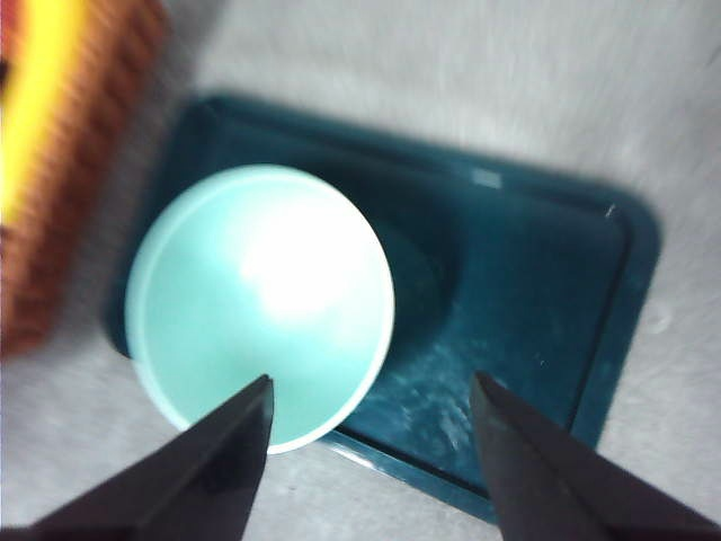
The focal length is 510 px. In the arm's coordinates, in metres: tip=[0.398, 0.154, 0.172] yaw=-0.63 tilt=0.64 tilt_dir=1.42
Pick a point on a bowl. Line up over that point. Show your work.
Bowl: at (260, 299)
Spot straight below the gripper: (455, 379)
Gap right in the image ≈ -0.101 m
Gap up in the image ≈ 0.040 m
Image right, in the arm's axes = (cos(yaw), sin(yaw)) = (cos(-0.63), sin(-0.63)) = (0.808, -0.589)
Image up, in the arm's axes = (-sin(yaw), cos(yaw)) = (0.589, 0.808)
Move = gap right * image right + gap up * image up = -0.101 * (0.808, -0.589) + 0.040 * (0.589, 0.808) = (-0.058, 0.092) m
Target = tip + move = (0.398, 0.154) + (-0.058, 0.092) = (0.340, 0.246) m
Length of the move = sqrt((-0.058)^2 + 0.092^2) = 0.109 m
Lined up already (within 0.02 m)? 0.109 >= 0.02, so no
